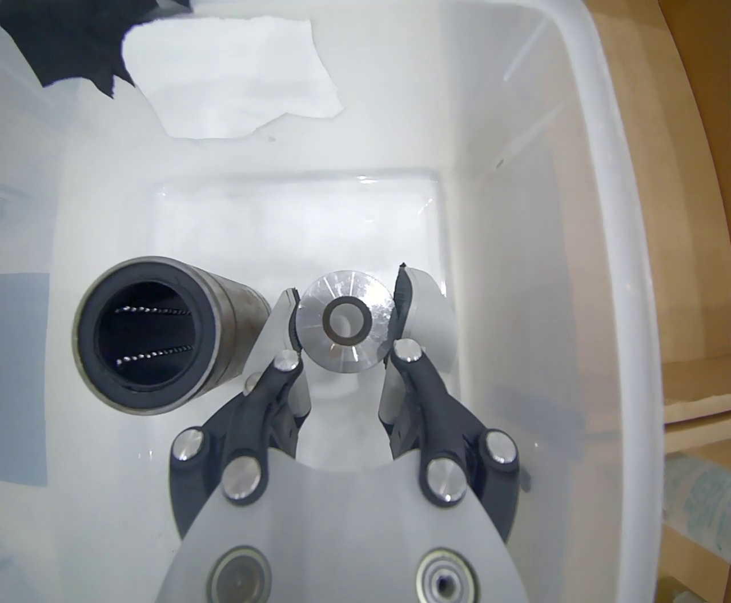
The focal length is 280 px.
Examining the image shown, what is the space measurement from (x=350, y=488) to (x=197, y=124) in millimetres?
148

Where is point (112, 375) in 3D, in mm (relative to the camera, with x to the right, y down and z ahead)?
(-77, 26, 84)

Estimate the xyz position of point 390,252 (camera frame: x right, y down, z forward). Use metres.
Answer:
(0.021, -0.024, 0.161)

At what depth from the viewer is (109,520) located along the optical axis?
143mm

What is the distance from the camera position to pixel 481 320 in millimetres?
132

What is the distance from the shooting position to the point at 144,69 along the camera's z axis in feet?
0.29

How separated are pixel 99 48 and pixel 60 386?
174 mm

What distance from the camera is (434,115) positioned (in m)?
0.12

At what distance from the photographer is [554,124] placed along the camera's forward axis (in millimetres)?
80

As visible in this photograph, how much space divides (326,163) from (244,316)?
9.8cm

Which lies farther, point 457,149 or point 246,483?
point 457,149

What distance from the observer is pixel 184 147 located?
0.439ft

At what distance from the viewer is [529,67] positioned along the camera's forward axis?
86mm

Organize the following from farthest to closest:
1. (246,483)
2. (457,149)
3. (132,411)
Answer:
(457,149) → (132,411) → (246,483)

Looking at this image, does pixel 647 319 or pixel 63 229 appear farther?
pixel 63 229

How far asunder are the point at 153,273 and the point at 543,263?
0.13m

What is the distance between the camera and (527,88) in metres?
0.09

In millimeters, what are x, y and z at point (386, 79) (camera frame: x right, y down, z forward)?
(13, -81, 100)

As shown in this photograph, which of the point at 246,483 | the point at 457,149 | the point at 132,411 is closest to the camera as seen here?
the point at 246,483

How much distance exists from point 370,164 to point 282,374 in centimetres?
12.7

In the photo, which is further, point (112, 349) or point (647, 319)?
point (112, 349)

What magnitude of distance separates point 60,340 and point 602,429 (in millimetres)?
249

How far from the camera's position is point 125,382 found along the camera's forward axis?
0.09m
